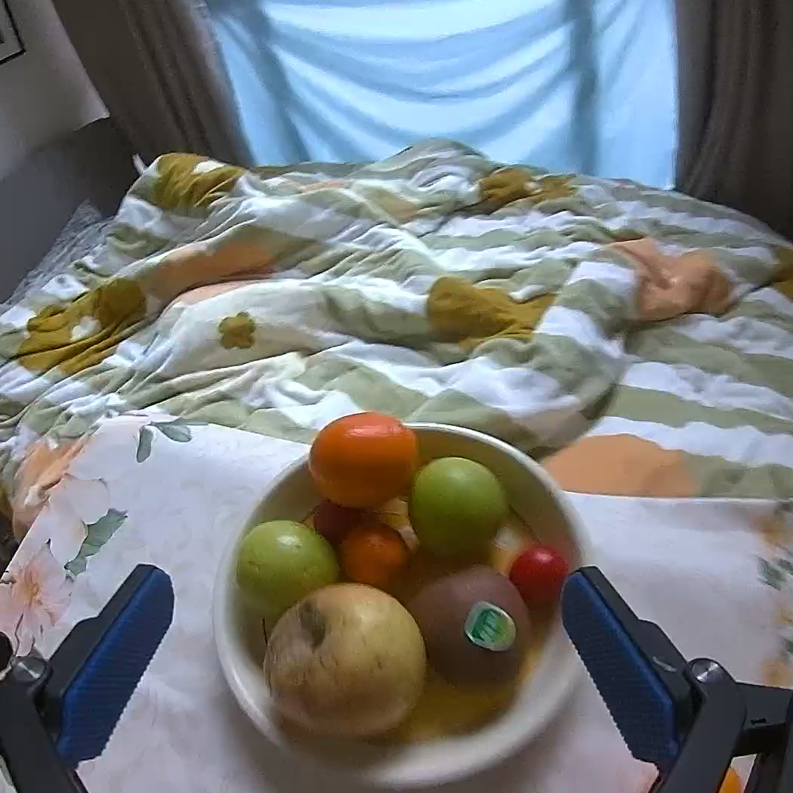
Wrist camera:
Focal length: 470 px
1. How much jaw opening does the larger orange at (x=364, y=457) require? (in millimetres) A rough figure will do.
About 57mm across.
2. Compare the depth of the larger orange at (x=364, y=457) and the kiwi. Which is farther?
That would be the larger orange.
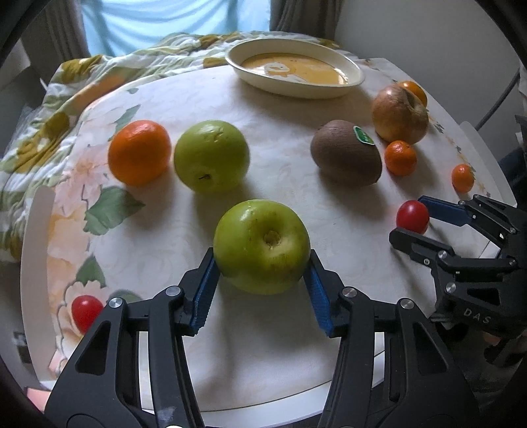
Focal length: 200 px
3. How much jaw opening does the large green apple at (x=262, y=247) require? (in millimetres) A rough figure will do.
About 47mm across.
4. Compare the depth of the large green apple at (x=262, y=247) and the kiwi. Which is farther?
That would be the kiwi.
